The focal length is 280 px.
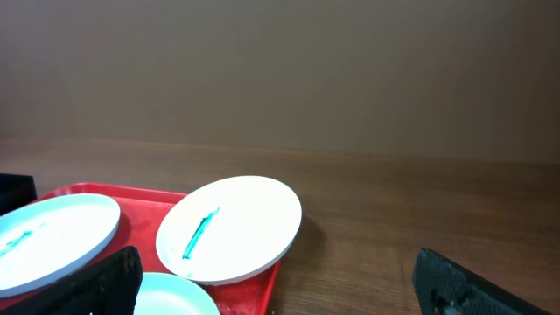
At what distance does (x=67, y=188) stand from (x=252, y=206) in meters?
0.33

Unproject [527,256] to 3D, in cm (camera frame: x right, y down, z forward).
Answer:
(29.8, 12.0, 33.6)

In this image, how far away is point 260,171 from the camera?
1.803ft

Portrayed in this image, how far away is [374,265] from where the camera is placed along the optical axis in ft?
1.08

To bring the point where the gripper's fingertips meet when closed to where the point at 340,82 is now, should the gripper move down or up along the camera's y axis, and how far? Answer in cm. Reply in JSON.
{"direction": "up", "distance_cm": 17.9}

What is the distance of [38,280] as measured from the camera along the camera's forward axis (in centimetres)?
29.9

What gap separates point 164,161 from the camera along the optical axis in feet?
1.97

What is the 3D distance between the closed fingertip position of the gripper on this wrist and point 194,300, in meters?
0.23

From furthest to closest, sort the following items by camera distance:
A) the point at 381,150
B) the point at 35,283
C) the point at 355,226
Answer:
1. the point at 381,150
2. the point at 355,226
3. the point at 35,283

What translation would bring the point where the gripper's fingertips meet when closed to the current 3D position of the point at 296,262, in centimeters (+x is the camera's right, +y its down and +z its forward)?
(2.2, 9.2, 24.2)

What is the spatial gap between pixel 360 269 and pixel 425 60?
0.40 m

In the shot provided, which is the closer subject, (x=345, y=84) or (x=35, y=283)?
(x=35, y=283)

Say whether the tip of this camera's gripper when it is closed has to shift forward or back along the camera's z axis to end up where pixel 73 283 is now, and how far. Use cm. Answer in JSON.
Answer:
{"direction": "back", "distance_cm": 2.9}

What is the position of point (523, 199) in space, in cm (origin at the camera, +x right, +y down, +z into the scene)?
(38.5, 6.8, 44.0)

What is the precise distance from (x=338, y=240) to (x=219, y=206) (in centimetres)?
17.2

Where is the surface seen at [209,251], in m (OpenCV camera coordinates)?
(-0.083, 0.117, 0.348)

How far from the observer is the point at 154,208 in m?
0.44

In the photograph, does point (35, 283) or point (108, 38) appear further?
point (108, 38)

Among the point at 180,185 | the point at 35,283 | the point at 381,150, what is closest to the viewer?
the point at 35,283

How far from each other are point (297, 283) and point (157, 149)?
1.606 feet

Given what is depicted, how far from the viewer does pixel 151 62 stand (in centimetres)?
61.5

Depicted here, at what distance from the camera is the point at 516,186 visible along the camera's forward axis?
474 millimetres

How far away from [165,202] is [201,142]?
0.25 meters

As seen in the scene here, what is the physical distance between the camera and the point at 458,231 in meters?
0.38

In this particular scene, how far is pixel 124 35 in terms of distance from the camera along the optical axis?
0.60m

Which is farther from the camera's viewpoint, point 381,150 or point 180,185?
point 381,150

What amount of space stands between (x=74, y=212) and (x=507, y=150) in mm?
772
